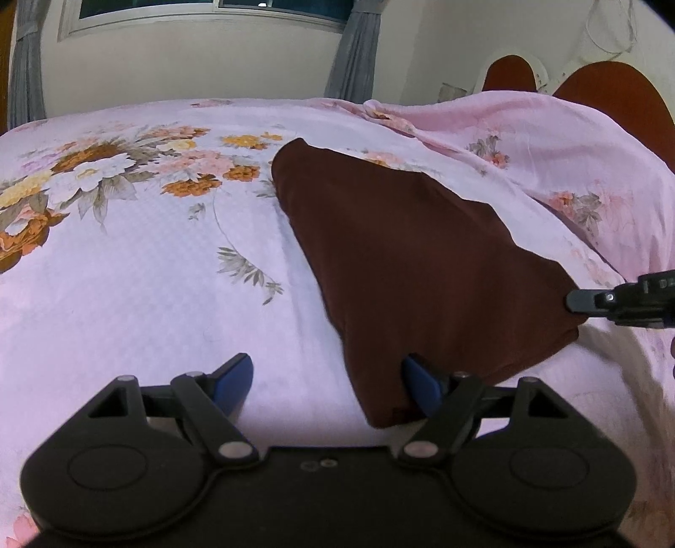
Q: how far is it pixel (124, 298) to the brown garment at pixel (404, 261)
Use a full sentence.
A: The vector from pixel (124, 298) to the brown garment at pixel (404, 261) has a length of 7.0 inches.
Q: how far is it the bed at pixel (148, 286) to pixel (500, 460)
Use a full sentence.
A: The vector from the bed at pixel (148, 286) to pixel (500, 460) has a length of 7.9 inches.
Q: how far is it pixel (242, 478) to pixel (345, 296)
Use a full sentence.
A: The vector from pixel (242, 478) to pixel (345, 296) has a length of 5.2 inches.
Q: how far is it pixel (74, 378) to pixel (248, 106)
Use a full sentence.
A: The vector from pixel (74, 378) to pixel (248, 106) has a length of 30.2 inches.
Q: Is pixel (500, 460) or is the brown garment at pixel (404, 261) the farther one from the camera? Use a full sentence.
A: As for pixel (500, 460) and the brown garment at pixel (404, 261), the farther away is the brown garment at pixel (404, 261).
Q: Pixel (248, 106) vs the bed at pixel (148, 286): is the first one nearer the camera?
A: no
